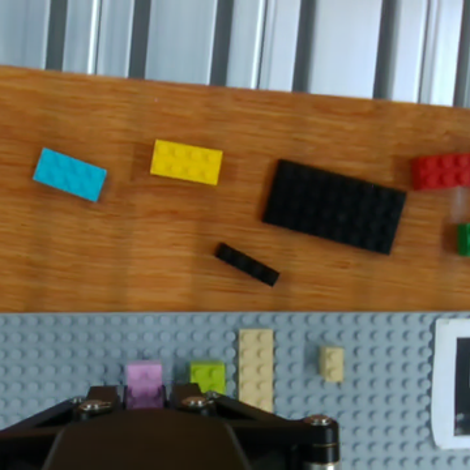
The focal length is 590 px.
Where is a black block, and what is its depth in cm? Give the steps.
Location: (328, 204)
Edges: (271, 190), (397, 223)
Span in pixels = √((397 - 271)² + (223 - 190)²) = 130 px
Physical span ≈ 6.3 cm
Distance from the camera = focal length × physical span / span in pixels = 590 × 6.3 / 130 = 28.6 cm
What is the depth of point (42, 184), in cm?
28.7
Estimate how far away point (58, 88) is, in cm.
28.5
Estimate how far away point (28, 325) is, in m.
0.29
